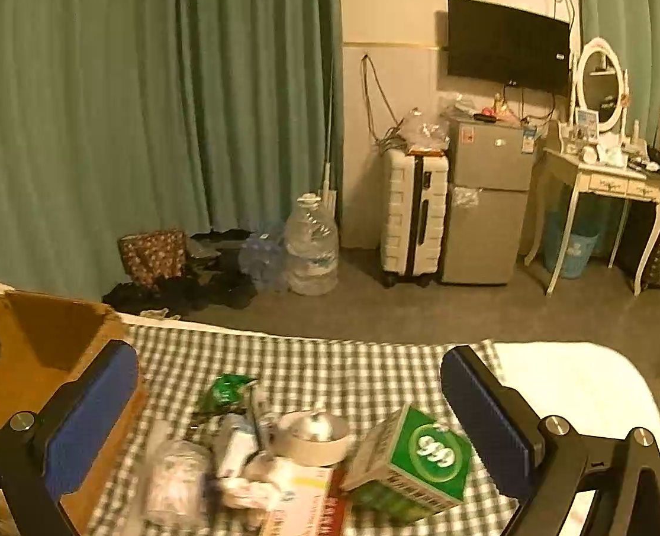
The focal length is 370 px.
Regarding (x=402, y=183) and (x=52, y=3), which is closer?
(x=52, y=3)

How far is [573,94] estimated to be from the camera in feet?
4.86

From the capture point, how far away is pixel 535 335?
1.45m

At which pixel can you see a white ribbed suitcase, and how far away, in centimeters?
[413,218], 161.9 centimeters

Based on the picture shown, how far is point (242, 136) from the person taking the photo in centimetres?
194.5

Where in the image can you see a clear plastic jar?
(176, 484)

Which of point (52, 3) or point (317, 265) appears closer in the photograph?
point (52, 3)

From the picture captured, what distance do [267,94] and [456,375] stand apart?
2023 mm

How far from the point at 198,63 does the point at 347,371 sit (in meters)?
1.95

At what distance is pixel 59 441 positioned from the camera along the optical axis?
5.7 centimetres

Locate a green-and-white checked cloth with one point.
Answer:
(351, 369)

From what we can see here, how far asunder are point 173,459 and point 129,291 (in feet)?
4.62

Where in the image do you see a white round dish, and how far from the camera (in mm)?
(315,437), 341 mm

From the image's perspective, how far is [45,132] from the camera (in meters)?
0.90

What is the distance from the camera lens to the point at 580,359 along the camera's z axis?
47.0 centimetres

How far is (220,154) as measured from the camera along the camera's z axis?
79.09 inches

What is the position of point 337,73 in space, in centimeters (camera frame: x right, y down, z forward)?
(5.9, -100.3, 170.7)

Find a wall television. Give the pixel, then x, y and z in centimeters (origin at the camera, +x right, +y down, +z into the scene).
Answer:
(508, 47), at (95.2, -109.3, 145.6)

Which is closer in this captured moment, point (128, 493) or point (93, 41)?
point (128, 493)

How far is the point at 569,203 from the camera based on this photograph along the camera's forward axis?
1.47 meters

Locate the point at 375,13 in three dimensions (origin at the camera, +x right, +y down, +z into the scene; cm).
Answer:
(27.2, -129.7, 154.0)

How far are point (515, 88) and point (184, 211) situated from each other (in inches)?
80.11

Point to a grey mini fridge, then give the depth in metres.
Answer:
(487, 203), 1.550 metres
